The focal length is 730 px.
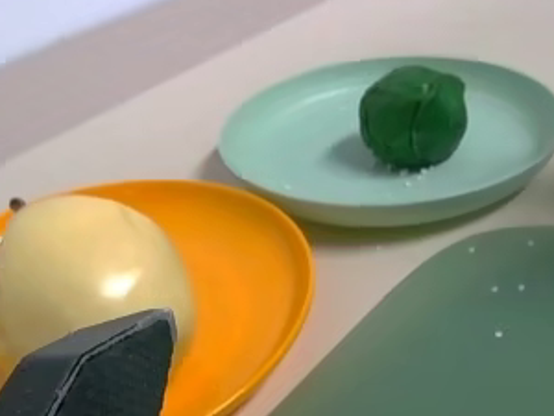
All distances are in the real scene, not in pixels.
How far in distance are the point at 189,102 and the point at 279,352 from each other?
0.313 m

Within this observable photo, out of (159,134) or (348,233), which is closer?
(348,233)

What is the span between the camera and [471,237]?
13.15 inches

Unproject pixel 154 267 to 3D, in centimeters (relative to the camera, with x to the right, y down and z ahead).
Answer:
(-4.3, 2.1, 26.8)

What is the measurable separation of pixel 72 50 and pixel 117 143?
9.84 inches

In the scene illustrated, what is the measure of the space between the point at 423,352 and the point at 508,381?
0.115 feet

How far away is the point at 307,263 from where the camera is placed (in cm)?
31.6

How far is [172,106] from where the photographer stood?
21.47 inches

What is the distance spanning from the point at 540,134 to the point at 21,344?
28.9cm

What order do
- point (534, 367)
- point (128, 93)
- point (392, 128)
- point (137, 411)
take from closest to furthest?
point (137, 411) → point (534, 367) → point (392, 128) → point (128, 93)

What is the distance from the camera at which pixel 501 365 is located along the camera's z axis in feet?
0.848

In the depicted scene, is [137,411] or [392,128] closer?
[137,411]

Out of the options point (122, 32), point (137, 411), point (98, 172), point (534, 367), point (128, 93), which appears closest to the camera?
point (137, 411)

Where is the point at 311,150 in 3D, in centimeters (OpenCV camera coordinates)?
(2.1, -3.3, 43.3)

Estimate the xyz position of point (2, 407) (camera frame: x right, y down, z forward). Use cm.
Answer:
(-2.6, 1.9, 7.2)

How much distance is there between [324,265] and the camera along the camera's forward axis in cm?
33.7

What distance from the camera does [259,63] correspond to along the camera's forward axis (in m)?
0.603

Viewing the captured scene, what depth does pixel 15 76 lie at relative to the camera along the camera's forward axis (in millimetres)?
667

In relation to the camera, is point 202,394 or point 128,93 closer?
point 202,394

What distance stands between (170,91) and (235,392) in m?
0.357

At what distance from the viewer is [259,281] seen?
32.5 cm

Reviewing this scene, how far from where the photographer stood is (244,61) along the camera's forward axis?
0.613 meters

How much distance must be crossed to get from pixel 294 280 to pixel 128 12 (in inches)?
22.08
